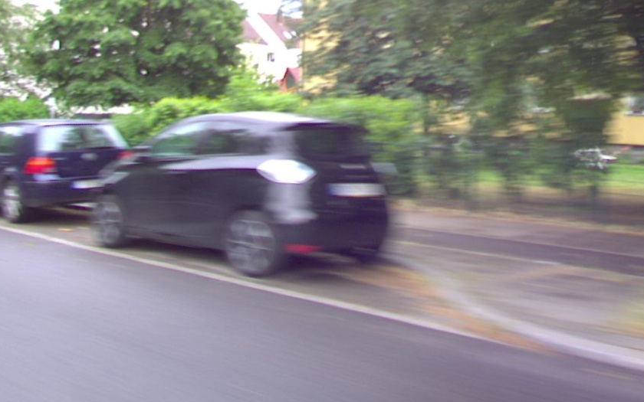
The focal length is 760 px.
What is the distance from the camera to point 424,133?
15156mm

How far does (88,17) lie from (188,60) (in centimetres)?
409

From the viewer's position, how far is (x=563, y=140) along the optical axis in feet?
42.9

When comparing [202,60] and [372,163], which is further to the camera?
[202,60]

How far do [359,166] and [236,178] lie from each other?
1150 mm

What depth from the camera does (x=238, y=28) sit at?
3371 cm

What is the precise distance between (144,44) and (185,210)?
82.9 feet

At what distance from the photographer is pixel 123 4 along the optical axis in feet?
99.4

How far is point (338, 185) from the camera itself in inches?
285

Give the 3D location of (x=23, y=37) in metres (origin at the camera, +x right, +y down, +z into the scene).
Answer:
(-13.94, -7.55, 36.79)

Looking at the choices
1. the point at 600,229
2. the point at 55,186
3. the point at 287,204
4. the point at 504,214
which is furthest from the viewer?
the point at 504,214

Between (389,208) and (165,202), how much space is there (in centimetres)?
243

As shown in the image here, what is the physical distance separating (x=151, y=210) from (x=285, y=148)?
6.64 ft

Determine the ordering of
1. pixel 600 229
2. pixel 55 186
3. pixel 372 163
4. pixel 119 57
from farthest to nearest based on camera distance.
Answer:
pixel 119 57
pixel 600 229
pixel 55 186
pixel 372 163

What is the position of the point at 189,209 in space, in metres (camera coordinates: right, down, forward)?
(-1.31, 0.07, 7.91)

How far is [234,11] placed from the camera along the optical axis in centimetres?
3444

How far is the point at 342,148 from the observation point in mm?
7580

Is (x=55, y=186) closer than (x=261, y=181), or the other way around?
(x=261, y=181)

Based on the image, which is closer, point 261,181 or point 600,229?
point 261,181

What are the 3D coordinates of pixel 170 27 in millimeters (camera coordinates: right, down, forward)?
(-6470, -7276, 33060)

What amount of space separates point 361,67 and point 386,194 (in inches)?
691

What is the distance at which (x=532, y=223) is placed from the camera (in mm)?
12336

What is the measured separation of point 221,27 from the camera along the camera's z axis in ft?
101
